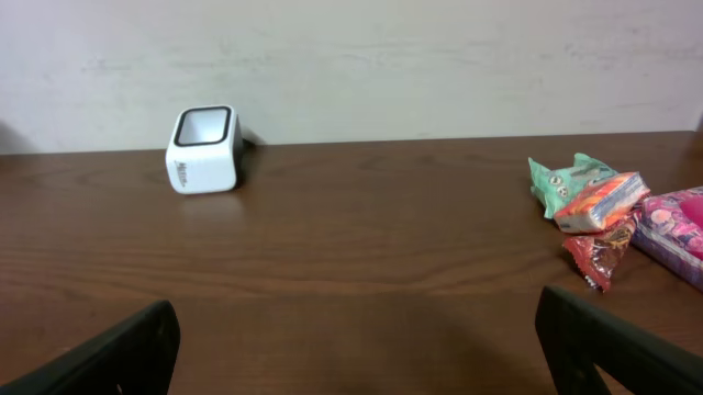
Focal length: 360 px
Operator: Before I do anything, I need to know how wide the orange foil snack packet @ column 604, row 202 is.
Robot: 4.5 cm
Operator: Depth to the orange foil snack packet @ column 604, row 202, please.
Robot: 34.8 cm
